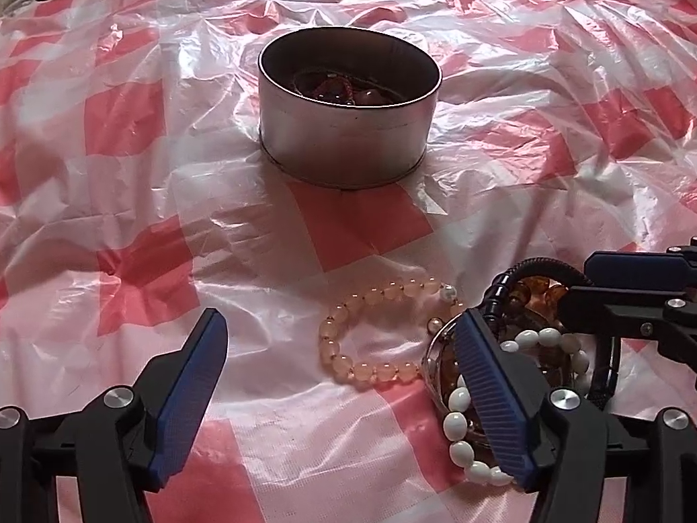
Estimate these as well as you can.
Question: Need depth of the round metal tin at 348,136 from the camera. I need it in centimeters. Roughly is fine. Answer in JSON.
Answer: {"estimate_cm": 19}

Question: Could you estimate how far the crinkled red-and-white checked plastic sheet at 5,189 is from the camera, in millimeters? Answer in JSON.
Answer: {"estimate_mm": 199}

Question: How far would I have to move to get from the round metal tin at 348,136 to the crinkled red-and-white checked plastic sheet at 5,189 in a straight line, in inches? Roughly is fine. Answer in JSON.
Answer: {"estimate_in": 8}

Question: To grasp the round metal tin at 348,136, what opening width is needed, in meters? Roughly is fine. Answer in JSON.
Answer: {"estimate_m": 0.09}

